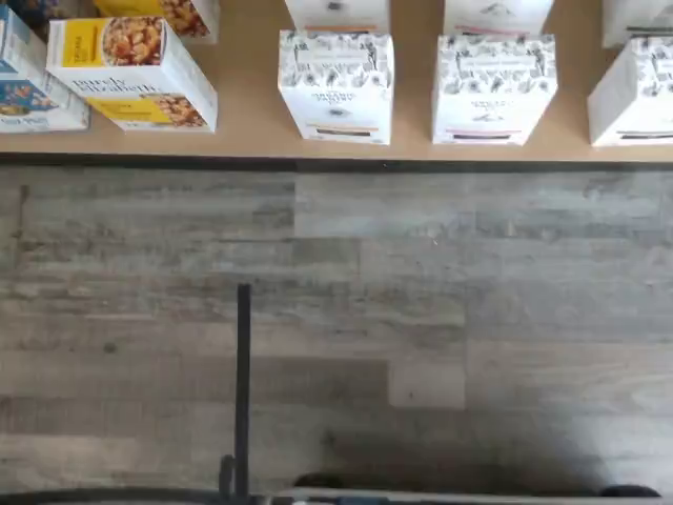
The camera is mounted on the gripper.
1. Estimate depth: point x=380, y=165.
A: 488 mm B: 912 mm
B
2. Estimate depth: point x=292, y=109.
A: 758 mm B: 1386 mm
A
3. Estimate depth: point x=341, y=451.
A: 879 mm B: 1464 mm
A
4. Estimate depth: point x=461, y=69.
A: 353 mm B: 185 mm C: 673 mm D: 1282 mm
C
